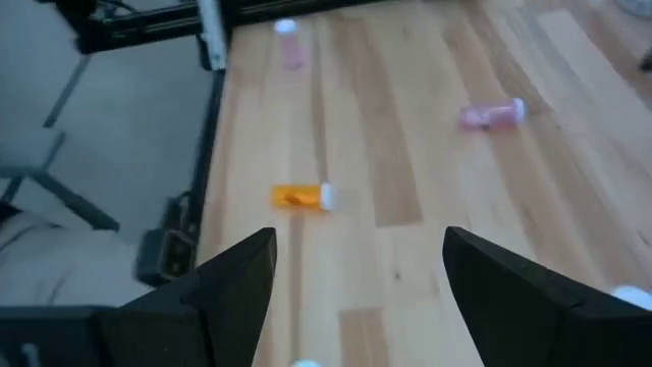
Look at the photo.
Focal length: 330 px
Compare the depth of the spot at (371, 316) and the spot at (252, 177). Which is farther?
The spot at (252, 177).
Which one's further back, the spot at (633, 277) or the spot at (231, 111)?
The spot at (231, 111).
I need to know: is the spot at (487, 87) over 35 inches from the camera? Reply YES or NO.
NO.
